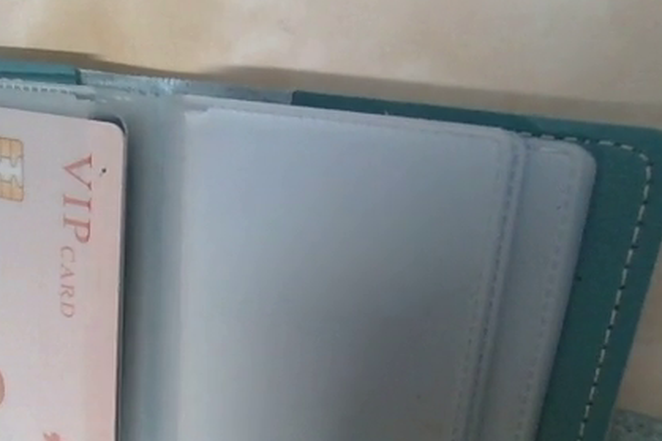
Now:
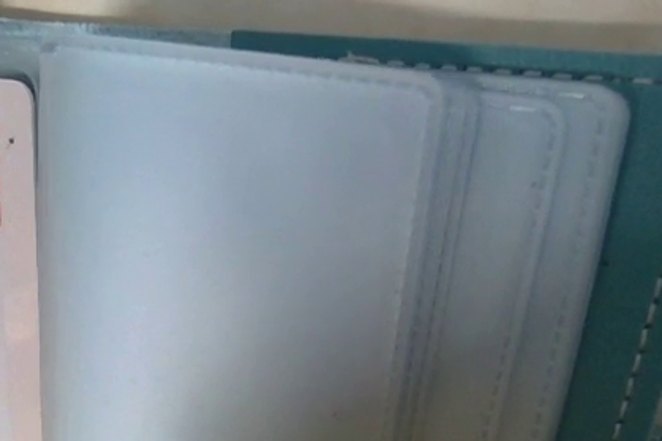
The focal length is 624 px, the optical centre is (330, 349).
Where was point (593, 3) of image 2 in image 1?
[568, 84]
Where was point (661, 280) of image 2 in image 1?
[620, 292]
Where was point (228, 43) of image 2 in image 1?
[287, 101]
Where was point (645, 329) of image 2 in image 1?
[608, 329]
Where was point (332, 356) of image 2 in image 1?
[366, 346]
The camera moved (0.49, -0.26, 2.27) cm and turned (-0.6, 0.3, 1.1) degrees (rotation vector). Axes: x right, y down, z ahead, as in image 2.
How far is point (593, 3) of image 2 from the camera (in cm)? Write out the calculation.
In image 1: (568, 84)
Lens distortion: small
Without the rotation = (568, 84) rotated by (0.6, -0.3, -1.1) degrees = (560, 72)
Shift in y = 72 - 3 = 69 px
Pixels from centre = 72 - 349 = -277 px
Depth = (focal length · move down - pixels from centre · move ahead) / shift = (624 · (-0.26) - (-277) · 2.27) / 69 = (-162.24 - (-628.79)) / 69 = 466.55 / 69 = 6.8 cm
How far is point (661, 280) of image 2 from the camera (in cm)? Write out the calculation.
In image 1: (620, 292)
Lens distortion: small
Without the rotation = (620, 292) rotated by (0.6, -0.3, -1.1) degrees = (615, 280)
Shift in x = 615 - 661 = -46 px
Pixels from centre = 615 - 330 = 285 px
Depth = (focal length · move right - pixels from centre · move ahead) / shift = (624 · 0.49 - 285 · 2.27) / (-46) = (305.76 - 646.95) / (-46) = -341.19 / (-46) = 7.4 cm
